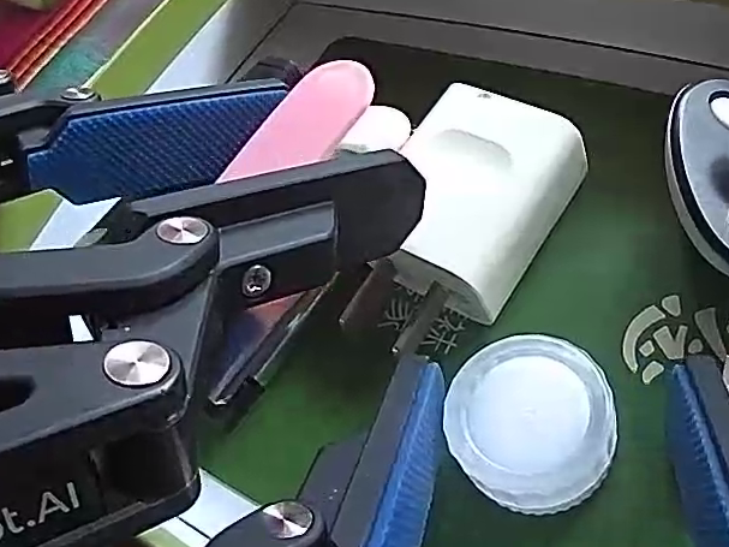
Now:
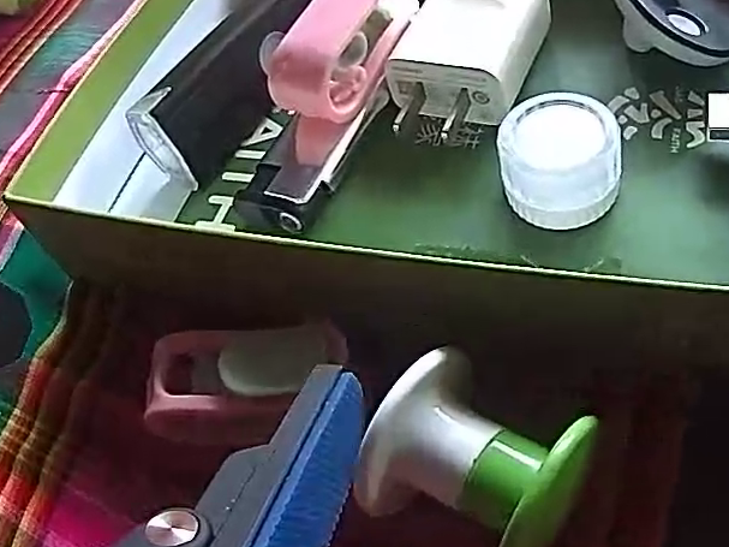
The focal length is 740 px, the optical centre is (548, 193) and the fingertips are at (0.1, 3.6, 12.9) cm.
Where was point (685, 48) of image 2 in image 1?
out of view
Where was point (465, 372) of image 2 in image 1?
out of view
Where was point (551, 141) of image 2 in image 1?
[515, 417]
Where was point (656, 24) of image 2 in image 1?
[706, 232]
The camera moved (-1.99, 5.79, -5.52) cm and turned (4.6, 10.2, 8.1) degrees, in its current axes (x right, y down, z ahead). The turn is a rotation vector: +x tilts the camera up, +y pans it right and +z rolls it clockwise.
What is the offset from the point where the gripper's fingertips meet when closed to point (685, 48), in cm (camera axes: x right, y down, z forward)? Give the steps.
Same point in image 1: out of view, so can't triangulate
Depth: about 18.2 cm
Right of the camera = (x - centre x) * depth / focal length = (685 - 548) * 18.2 / 740 = 3.4 cm
Down from the camera = (y - centre y) * depth / focal length = (48 - 193) * 18.2 / 740 = -3.6 cm
From the fingertips = (right, down, depth) - fingertips = (3.4, -3.6, 18.2) - (0.1, 3.6, 12.9) = (3.3, -7.2, 5.3) cm
Between the fingers? no
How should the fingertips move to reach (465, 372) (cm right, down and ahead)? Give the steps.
Same point in image 1: out of view, so can't triangulate
Depth: about 12.6 cm
Right of the camera = (x - centre x) * depth / focal length = (465 - 548) * 12.6 / 740 = -1.4 cm
Down from the camera = (y - centre y) * depth / focal length = (372 - 193) * 12.6 / 740 = 3.0 cm
From the fingertips = (right, down, depth) - fingertips = (-1.4, 3.0, 12.6) - (0.1, 3.6, 12.9) = (-1.5, -0.6, -0.3) cm
Between the fingers? yes
